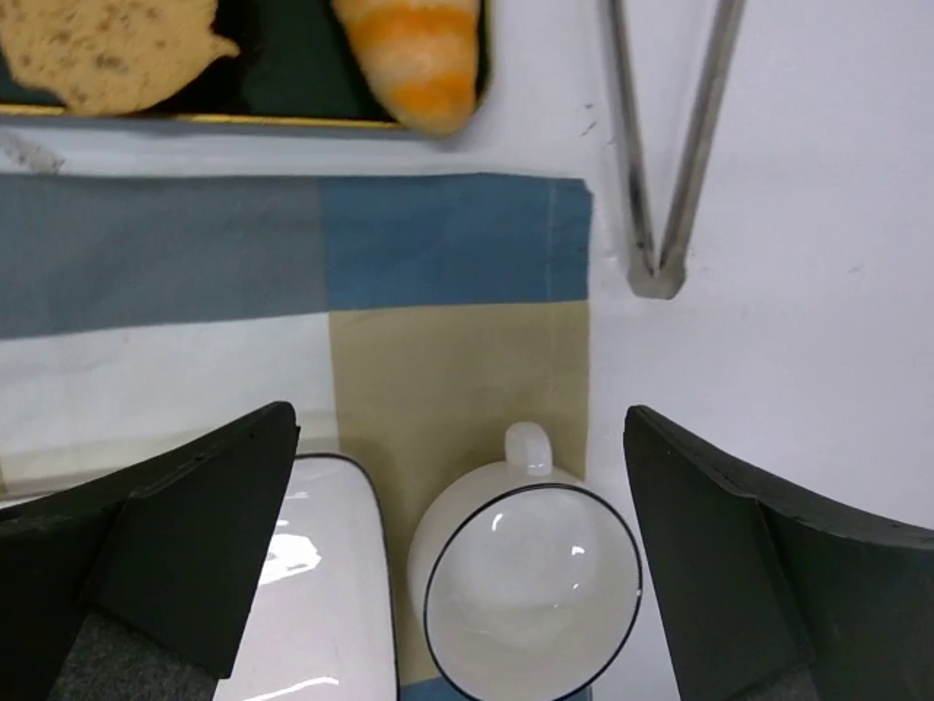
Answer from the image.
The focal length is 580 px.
**Question:** For the white cup near column 527, row 568 to end up at the brown slice near column 111, row 57, does it shift right or left?
a: right b: left
**Answer:** b

**Question:** Consider the dark green tray near column 294, row 73. Is the white cup near column 527, row 568 to its right or its left in the image?
a: right b: left
**Answer:** a

**Question:** Which direction, right or left, would a robot push the golden ridged roll near column 416, row 47 to get it to the brown slice near column 111, row 57?
a: right b: left
**Answer:** b

**Question:** Depth relative to the camera, the brown slice near column 111, row 57 vs the white cup near column 527, row 568: closer or farther?
a: closer b: farther
**Answer:** a

